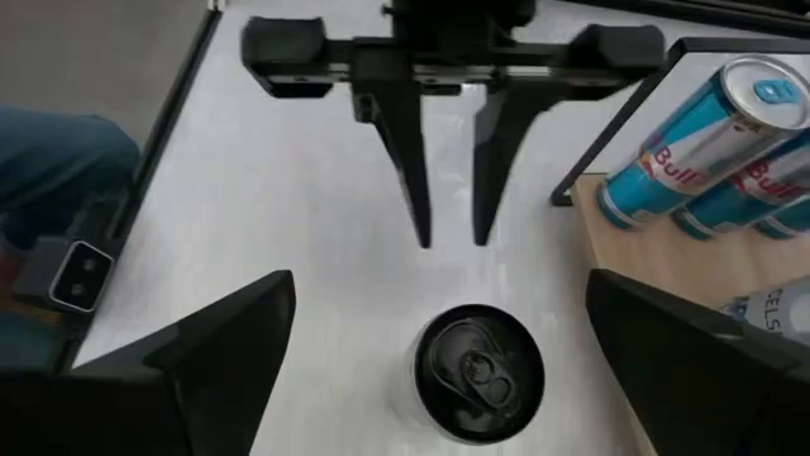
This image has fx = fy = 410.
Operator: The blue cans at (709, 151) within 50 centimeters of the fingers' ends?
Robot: Yes
